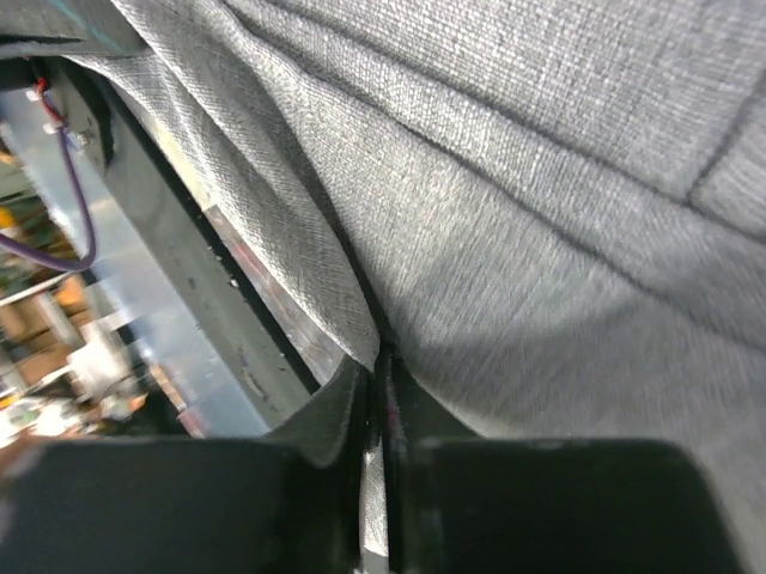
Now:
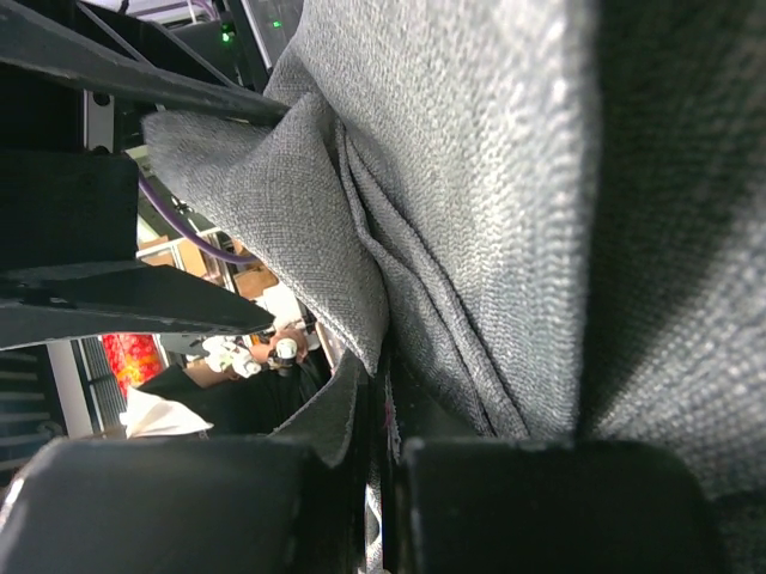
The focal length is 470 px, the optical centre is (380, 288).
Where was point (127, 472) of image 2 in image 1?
on the gripper
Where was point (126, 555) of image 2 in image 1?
on the gripper
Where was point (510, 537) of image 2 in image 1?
on the gripper
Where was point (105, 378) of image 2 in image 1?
out of view
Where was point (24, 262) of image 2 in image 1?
out of view
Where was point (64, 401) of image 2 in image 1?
out of view
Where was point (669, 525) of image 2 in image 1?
on the gripper
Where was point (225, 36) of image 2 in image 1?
out of view
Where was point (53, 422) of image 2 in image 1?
out of view
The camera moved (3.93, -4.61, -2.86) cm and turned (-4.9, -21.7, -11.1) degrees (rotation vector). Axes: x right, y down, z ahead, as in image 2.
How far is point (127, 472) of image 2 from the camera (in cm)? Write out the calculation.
Match in image 1: it moves with the camera, so can't triangulate
Estimated depth ~ 3.3 cm
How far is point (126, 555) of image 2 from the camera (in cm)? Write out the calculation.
Match in image 1: it moves with the camera, so can't triangulate
Estimated depth ~ 2.9 cm
